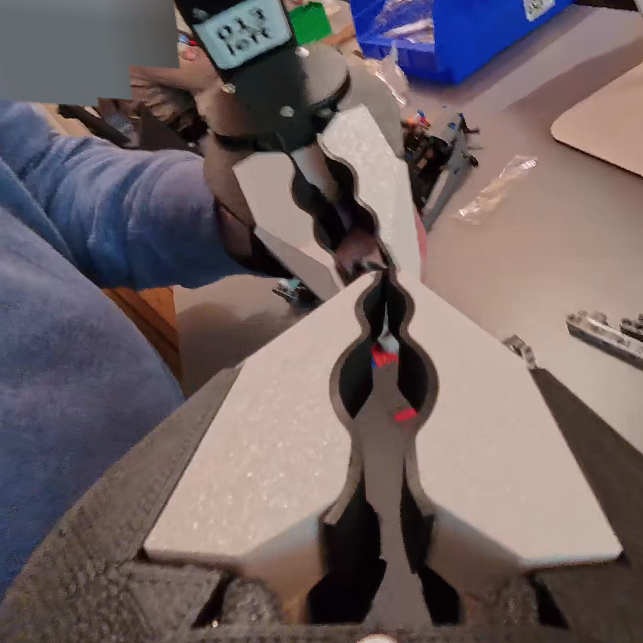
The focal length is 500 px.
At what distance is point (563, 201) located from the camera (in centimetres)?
36.2

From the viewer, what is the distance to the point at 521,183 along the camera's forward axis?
1.313 feet

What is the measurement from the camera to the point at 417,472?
0.07 m

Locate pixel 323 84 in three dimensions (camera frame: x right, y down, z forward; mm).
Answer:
(4, -111, 235)

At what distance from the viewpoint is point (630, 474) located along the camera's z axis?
0.07 m

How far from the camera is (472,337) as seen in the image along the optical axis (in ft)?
0.33

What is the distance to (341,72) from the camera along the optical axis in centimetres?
23.4

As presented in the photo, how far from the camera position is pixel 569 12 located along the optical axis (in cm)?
56.9

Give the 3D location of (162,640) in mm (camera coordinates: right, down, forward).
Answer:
(-16, 35, 57)

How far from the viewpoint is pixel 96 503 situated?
74mm

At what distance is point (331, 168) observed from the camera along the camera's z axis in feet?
0.73

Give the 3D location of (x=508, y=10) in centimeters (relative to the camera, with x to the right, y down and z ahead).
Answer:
(21.9, -35.8, 55.0)
